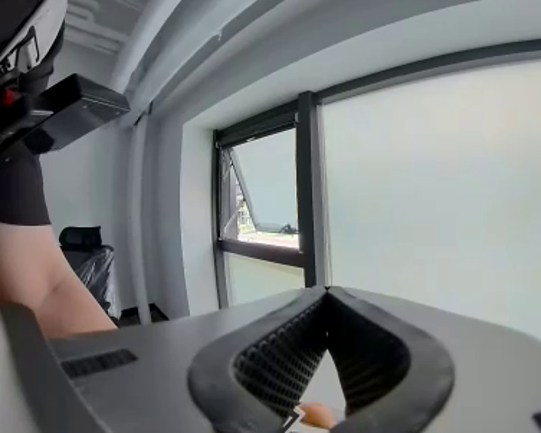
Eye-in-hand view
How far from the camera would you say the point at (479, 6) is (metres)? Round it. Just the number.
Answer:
0.25
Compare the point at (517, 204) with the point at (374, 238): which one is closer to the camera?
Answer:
point at (517, 204)
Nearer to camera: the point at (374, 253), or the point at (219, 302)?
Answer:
point at (374, 253)
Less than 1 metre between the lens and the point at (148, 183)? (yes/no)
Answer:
no
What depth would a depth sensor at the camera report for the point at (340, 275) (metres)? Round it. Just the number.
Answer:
1.07
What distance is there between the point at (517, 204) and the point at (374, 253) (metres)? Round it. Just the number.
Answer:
0.63
